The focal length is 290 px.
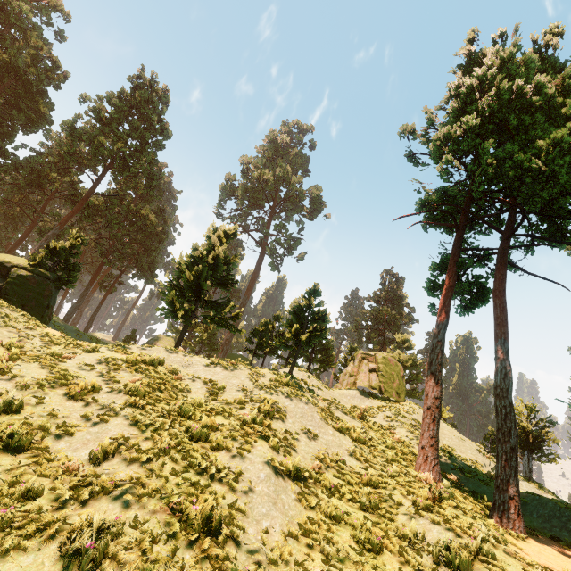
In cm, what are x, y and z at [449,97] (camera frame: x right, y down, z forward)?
(975, -1118, 1700)

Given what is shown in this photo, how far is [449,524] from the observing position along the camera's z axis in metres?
7.06

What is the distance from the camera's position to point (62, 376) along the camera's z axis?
9016 millimetres

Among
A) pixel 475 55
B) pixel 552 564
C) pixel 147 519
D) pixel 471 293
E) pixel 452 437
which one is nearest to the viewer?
pixel 147 519

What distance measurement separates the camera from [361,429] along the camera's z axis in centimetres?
1381

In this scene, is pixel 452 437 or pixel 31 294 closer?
pixel 31 294

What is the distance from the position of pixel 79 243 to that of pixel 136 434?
17.2m

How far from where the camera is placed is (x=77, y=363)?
1023 centimetres

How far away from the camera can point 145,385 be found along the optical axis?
10227 millimetres

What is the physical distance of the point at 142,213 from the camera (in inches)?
1548

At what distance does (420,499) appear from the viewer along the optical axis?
316 inches

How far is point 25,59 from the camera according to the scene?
32.1m

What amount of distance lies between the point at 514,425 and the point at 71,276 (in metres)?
23.9

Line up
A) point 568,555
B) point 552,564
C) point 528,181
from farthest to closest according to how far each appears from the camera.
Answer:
point 528,181, point 568,555, point 552,564

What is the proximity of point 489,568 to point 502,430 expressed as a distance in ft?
17.3

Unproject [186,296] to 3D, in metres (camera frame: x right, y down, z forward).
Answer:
(-6.58, 0.74, 19.05)

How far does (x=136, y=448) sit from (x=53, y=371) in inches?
193

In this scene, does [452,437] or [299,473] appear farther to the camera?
[452,437]

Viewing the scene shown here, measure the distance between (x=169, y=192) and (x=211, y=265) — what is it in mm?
58445

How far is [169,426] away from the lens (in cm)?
800

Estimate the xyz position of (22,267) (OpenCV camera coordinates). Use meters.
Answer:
(-15.31, -1.07, 16.64)

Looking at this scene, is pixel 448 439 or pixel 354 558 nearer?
pixel 354 558

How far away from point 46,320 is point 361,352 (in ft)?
77.6
